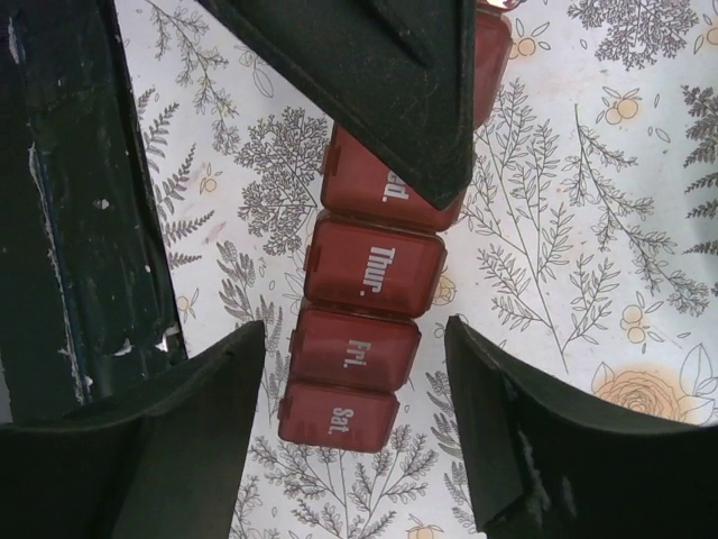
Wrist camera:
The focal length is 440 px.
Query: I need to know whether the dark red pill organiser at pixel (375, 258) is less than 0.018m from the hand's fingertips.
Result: nope
